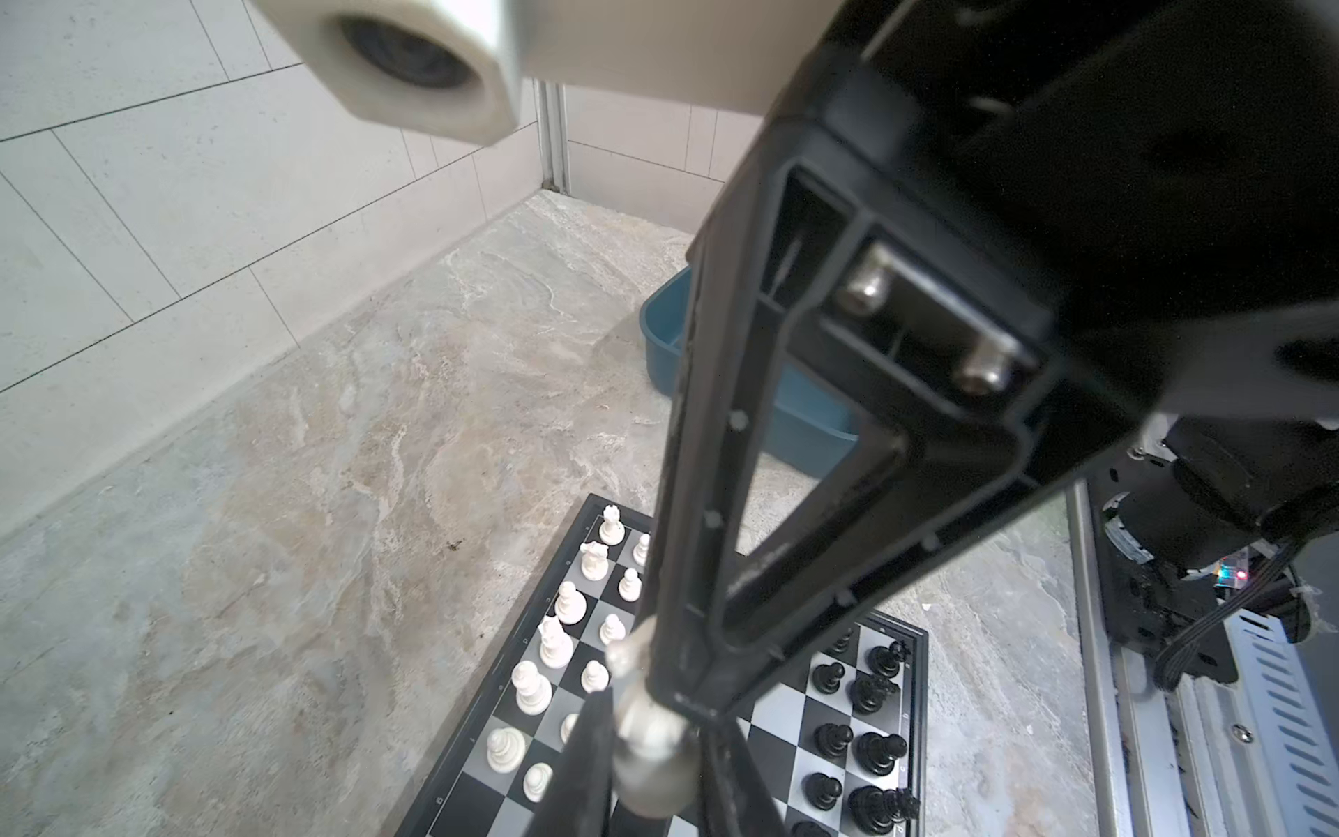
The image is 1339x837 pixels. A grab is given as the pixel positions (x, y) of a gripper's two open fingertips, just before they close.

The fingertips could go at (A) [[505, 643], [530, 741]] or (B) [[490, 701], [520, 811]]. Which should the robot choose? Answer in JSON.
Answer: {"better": "B", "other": "slips"}

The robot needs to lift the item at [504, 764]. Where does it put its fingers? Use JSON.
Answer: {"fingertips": [[492, 710], [521, 797]]}

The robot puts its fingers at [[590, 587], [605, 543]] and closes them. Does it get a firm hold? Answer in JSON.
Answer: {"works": true}

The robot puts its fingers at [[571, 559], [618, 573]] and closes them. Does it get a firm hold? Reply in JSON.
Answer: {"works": true}

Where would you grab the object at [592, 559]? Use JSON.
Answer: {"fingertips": [[580, 593], [612, 539]]}

